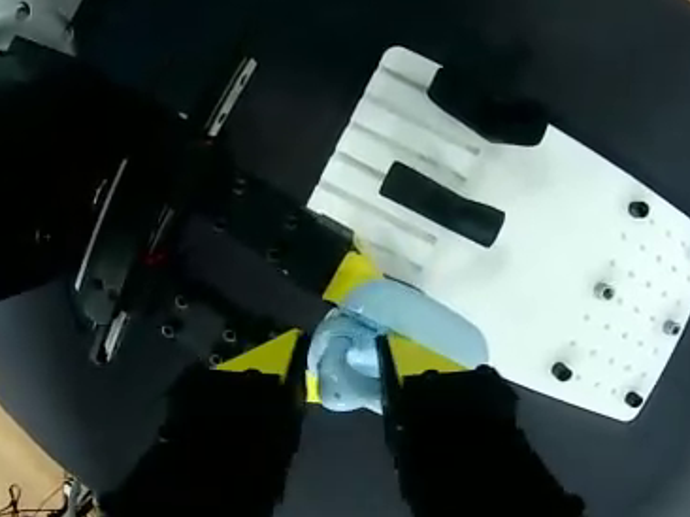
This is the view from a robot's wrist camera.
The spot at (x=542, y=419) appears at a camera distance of 249 mm.
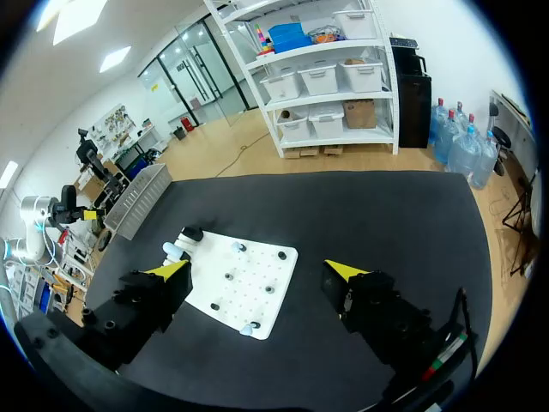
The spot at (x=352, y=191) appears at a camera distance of 326 mm.
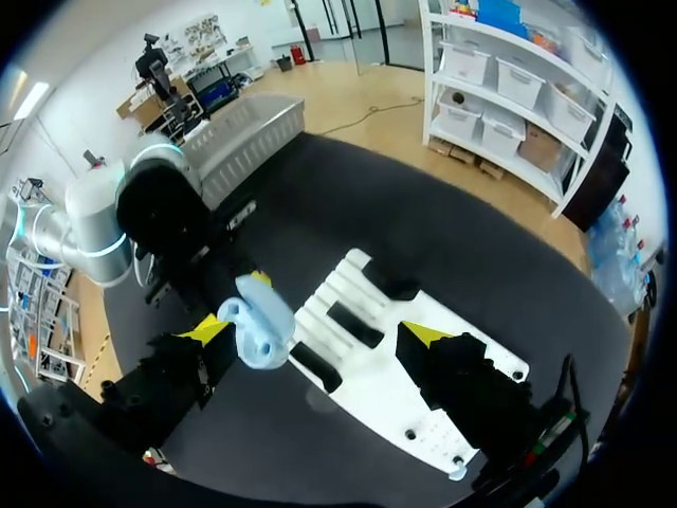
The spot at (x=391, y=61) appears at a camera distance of 2341 mm.
